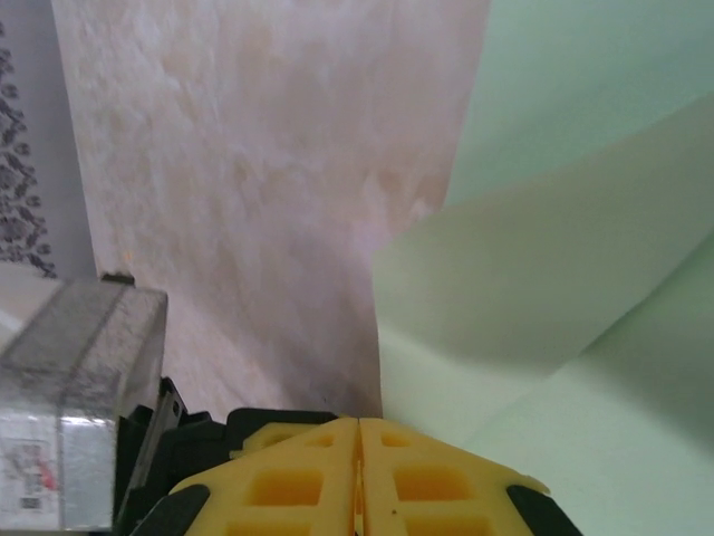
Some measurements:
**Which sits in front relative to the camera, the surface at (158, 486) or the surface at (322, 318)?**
Between the surface at (322, 318) and the surface at (158, 486), the nearer to the camera turns out to be the surface at (158, 486).

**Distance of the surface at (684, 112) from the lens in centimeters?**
From the viewpoint of this photo, the surface at (684, 112) is 7.8 cm away.

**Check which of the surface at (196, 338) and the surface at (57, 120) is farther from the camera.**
Comparing the surface at (57, 120) and the surface at (196, 338), the more distant object is the surface at (57, 120).

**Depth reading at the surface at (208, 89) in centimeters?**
Measured from the camera, the surface at (208, 89) is 20.8 cm away.

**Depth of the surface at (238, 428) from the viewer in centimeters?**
The surface at (238, 428) appears at a camera distance of 14.4 cm.

